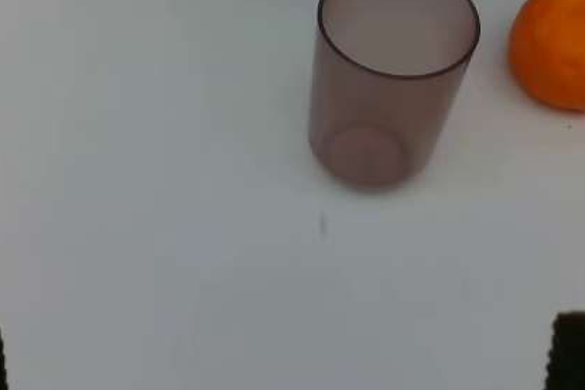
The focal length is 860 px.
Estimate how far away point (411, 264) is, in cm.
40.8
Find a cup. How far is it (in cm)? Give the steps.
Location: (386, 75)
Opposite edges: (312, 70), (461, 82)
Size in the image = √((461 − 312)² + (82 − 70)²) = 149 px
True size ≈ 6.6 cm
Depth = focal length × true size / size in the image = 860 × 6.6 / 149 = 38.1 cm
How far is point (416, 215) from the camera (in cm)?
42.3
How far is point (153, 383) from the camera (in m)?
0.376
